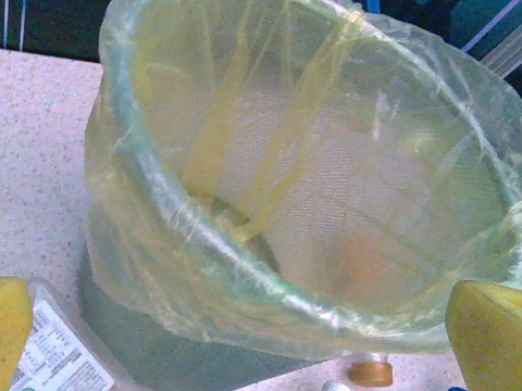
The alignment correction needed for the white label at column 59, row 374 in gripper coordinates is 12.9cm left and 21.4cm down.
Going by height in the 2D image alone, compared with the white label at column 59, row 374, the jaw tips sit higher.
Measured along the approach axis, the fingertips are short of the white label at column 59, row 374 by 12.6cm.
